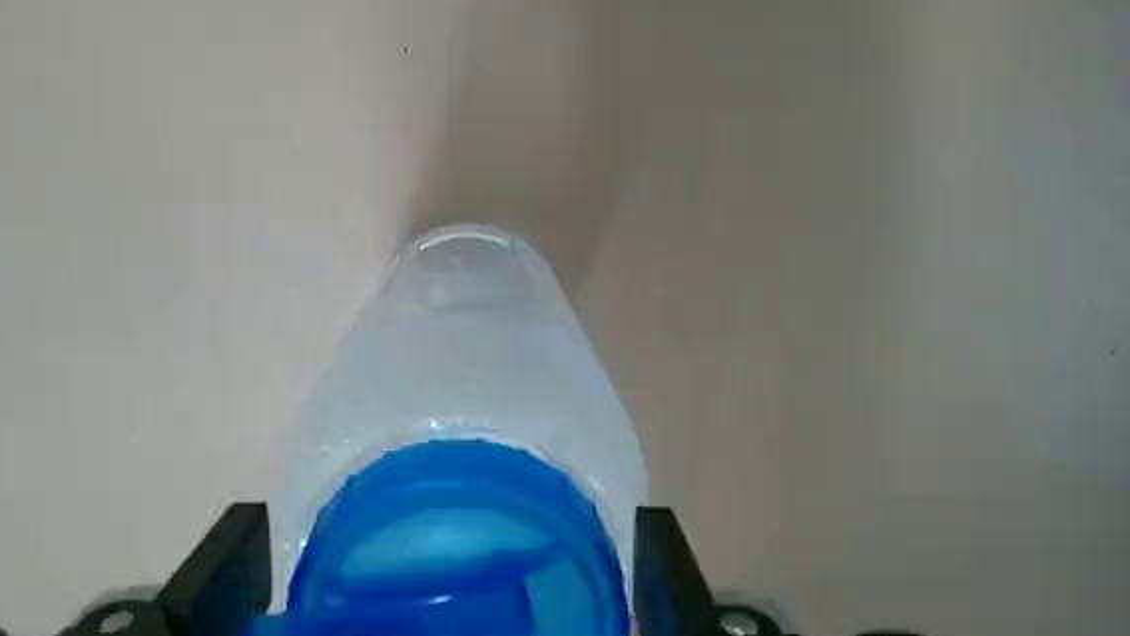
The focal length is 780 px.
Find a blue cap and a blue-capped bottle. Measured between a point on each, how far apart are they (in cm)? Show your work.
Blue cap: at (459, 615), depth ≈ 12.5 cm
Blue-capped bottle: at (463, 485), depth ≈ 13.2 cm
Offset in the image plane ≈ 1.9 cm
Depth offset = 13.2 - 12.5 = 0.7 cm
Straight-line distance = √(offset in the image plane² + depth offset²) = √(1.9² + 0.7²) = 2.0 cm
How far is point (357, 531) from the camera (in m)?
0.130
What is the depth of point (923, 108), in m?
0.362
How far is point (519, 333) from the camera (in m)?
0.198
